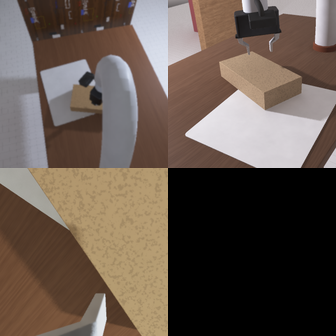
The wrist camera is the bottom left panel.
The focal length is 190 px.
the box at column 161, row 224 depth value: 12.6 cm.
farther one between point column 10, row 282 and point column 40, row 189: Point column 10, row 282.
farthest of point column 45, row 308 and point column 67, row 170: Point column 45, row 308.
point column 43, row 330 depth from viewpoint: 26.4 cm.
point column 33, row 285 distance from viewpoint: 24.6 cm.
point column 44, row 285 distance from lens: 24.1 cm.
